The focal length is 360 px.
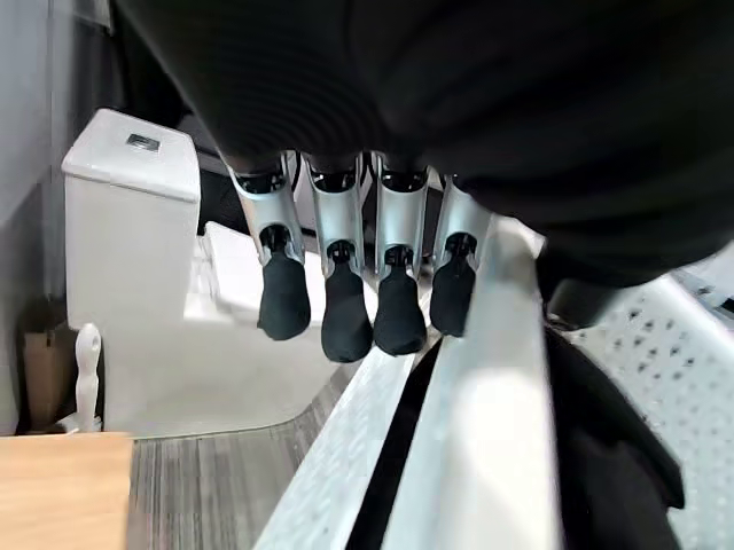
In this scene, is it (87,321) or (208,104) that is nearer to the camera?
(208,104)

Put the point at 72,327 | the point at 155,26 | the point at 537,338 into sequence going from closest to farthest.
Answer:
1. the point at 155,26
2. the point at 537,338
3. the point at 72,327

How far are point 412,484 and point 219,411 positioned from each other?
0.893 meters

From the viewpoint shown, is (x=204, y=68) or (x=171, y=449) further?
(x=171, y=449)

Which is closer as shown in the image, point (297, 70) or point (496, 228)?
point (297, 70)

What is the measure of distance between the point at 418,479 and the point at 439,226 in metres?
0.073

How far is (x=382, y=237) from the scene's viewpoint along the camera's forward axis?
0.402 feet

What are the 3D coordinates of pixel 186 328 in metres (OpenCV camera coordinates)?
(-0.376, 0.065, 0.718)

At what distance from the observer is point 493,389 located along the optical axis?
0.075 m

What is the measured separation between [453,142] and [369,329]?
2.88 inches

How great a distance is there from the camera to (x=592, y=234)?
2.67 inches

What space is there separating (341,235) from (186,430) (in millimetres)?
904

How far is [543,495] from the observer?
62 mm

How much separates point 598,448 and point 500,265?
0.378ft

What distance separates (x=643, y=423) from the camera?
174 mm

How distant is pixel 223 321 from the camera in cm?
73.5

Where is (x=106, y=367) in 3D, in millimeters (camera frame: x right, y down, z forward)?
(-520, 138, 696)

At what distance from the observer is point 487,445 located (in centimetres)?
6.7

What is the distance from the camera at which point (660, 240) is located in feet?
0.207

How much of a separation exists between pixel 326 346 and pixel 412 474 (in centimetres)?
5.1

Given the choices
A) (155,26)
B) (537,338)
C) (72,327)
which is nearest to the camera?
(155,26)

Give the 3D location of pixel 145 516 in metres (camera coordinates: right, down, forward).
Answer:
(-0.462, 0.443, 0.722)

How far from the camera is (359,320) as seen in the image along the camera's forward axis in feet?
0.398
